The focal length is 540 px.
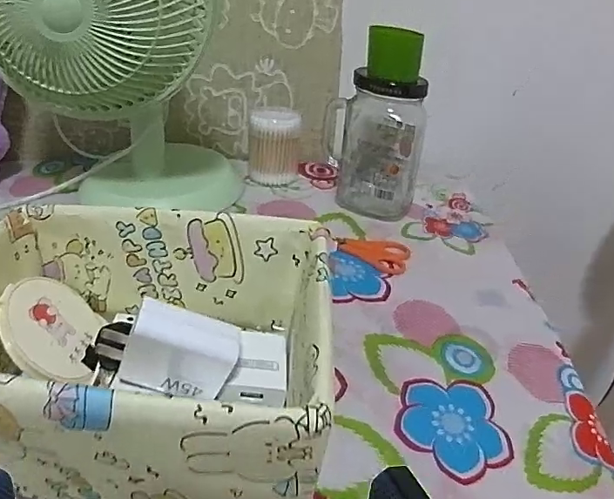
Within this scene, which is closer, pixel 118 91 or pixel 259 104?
pixel 118 91

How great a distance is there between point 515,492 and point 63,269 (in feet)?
1.041

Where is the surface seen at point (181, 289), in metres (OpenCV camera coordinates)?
(-0.078, 0.025, 0.329)

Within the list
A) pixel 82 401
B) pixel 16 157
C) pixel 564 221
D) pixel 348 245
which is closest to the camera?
pixel 82 401

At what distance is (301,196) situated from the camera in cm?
56.5

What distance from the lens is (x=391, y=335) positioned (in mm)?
387

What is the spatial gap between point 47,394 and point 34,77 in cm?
31.2

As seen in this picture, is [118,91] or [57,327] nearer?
[57,327]

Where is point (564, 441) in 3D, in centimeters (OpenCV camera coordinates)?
(18.0, 11.9, 31.6)

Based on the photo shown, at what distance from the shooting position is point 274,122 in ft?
1.820

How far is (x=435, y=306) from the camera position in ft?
1.396

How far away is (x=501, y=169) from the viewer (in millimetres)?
691

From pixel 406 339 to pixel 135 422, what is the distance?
0.803 feet

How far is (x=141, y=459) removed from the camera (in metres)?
0.197

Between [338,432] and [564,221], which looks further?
[564,221]

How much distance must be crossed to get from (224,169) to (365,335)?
25.8cm

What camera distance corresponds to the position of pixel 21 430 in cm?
18.8

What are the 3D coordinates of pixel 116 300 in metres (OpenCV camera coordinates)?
(-0.124, 0.032, 0.333)

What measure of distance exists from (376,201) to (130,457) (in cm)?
38.1

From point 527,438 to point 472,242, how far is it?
246 mm

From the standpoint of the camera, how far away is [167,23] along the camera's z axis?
14.39 inches

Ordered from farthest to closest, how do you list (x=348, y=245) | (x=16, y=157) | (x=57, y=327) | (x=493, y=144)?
1. (x=493, y=144)
2. (x=16, y=157)
3. (x=348, y=245)
4. (x=57, y=327)

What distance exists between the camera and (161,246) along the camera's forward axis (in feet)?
1.043
